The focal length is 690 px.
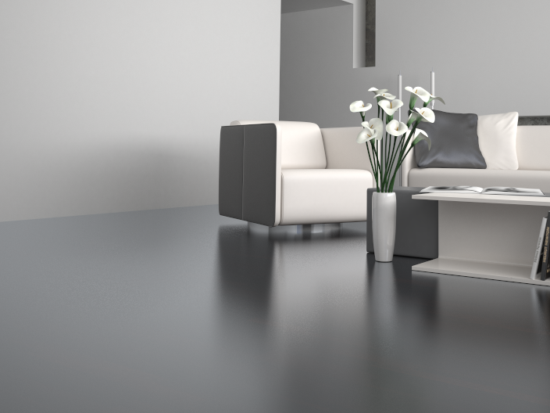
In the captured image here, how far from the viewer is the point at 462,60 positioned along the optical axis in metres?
7.17

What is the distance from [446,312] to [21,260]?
76.4 inches

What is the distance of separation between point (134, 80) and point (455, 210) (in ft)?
10.7

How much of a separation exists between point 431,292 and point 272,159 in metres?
1.77

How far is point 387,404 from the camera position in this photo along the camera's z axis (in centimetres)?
144

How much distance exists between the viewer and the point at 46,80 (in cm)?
494

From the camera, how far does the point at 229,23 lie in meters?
6.34

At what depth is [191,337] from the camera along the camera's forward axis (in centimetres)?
193

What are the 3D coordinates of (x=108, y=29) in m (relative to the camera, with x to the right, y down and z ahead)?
(-1.31, -1.37, 5.30)

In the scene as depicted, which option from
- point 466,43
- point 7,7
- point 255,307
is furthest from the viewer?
point 466,43

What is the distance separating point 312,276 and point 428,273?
0.49 metres

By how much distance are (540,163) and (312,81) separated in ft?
13.2

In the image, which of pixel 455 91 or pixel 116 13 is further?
pixel 455 91

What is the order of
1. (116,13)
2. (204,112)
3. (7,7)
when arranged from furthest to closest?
(204,112)
(116,13)
(7,7)

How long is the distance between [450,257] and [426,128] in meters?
2.00

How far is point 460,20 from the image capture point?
715 cm

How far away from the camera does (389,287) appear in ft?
8.53

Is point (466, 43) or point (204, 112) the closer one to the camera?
point (204, 112)

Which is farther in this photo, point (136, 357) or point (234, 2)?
point (234, 2)

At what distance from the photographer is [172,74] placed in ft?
19.2

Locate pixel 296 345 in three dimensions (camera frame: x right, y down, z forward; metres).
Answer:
(0.06, 0.35, 1.86)

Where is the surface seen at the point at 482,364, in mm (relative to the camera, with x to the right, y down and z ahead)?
(494, 370, 1693)

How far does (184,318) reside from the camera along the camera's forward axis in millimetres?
2137
